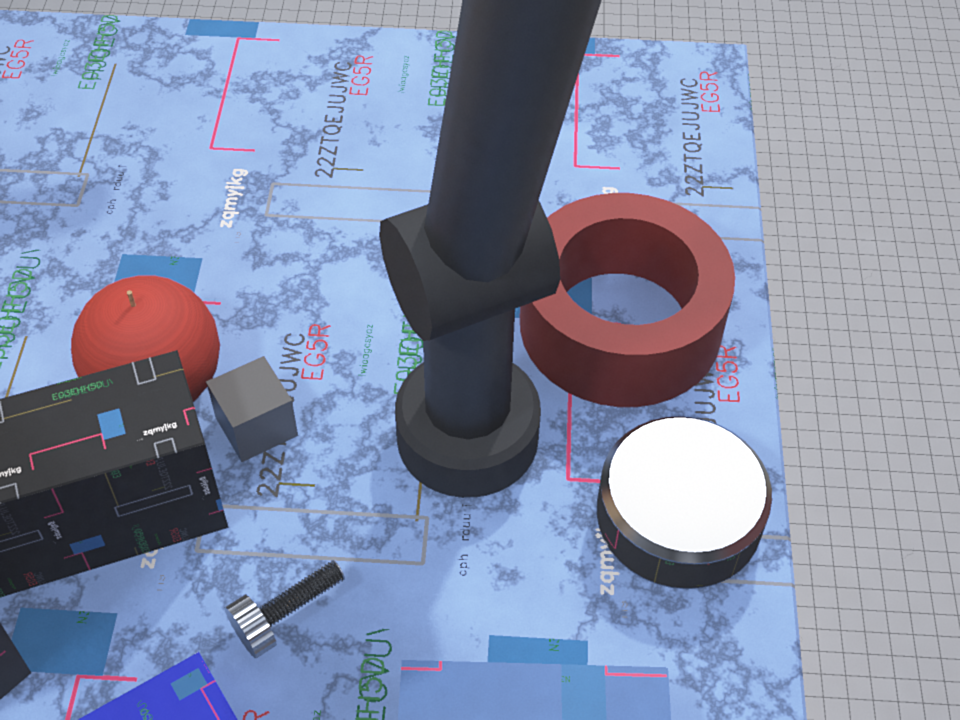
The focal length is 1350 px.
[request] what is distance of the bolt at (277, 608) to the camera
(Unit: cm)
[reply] 64.3 cm
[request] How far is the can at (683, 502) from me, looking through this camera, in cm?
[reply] 66.1 cm
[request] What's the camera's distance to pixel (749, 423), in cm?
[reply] 73.2 cm
